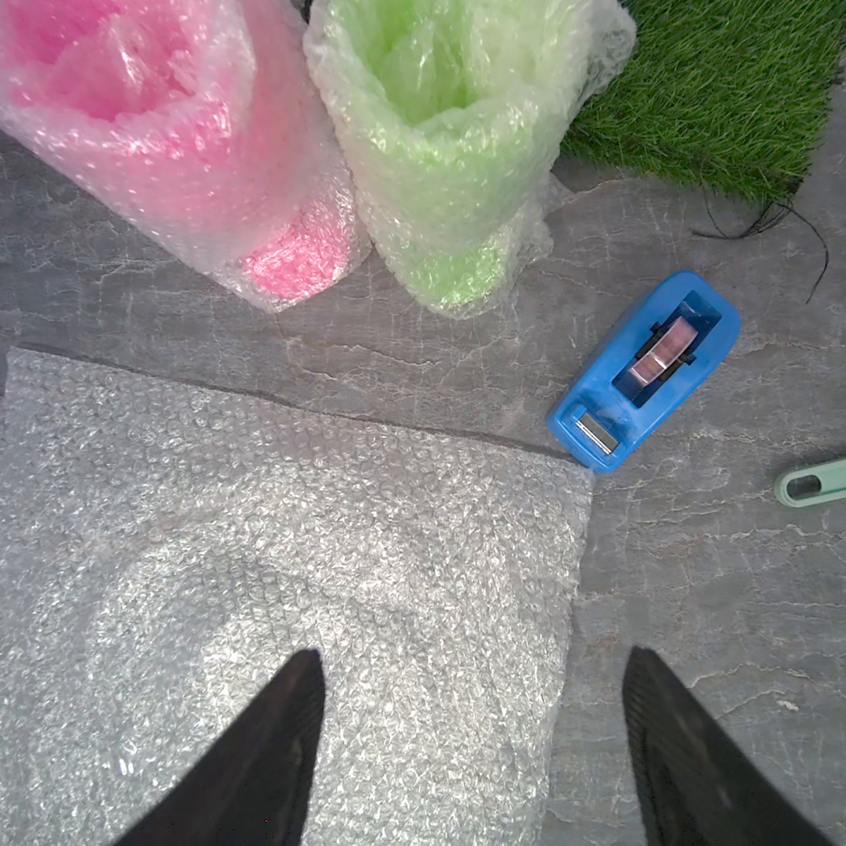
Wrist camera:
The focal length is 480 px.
Query: Does dragging the blue tape dispenser leftward take it away from the middle of the image?
Result: No.
Query: Which way, left or right, should you tell someone standing in front of the camera and facing it to turn so the blue tape dispenser is straight ahead?
Result: Left.
